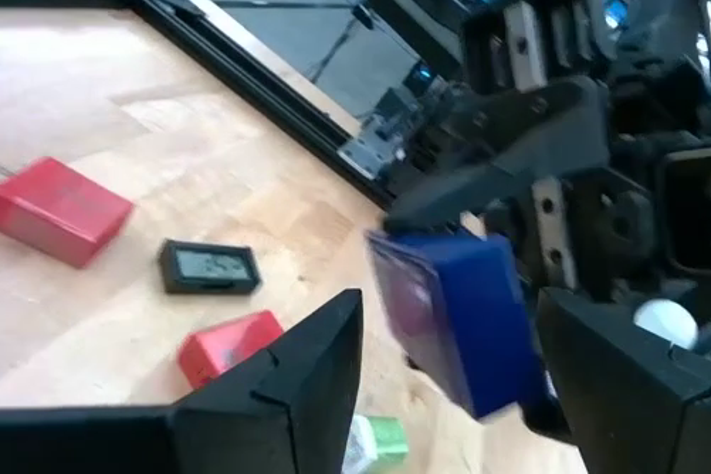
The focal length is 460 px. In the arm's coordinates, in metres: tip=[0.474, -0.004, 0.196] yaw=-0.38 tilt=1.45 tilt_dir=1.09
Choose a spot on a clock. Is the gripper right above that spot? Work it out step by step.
Clock: pixel (454, 317)
Going straight down, the gripper lands at: (426, 325)
Error right in the image ≈ -0.004 m
Error up in the image ≈ -0.014 m
Image right, in the arm's axes = (cos(yaw), sin(yaw)) = (cos(-0.38), sin(-0.38)) = (0.929, -0.371)
Image up, in the arm's axes = (-sin(yaw), cos(yaw)) = (0.371, 0.929)
Move = error right · image right + error up · image up = -0.004 · (0.929, -0.371) + (-0.014) · (0.371, 0.929) = (-0.009, -0.012) m
New position = tip + move = (0.474, -0.004) + (-0.009, -0.012) = (0.465, -0.016) m
Distance to move = √((-0.009)² + (-0.012)²) = 0.015 m
Lined up (within 0.02 m)? 0.015 < 0.02, so yes
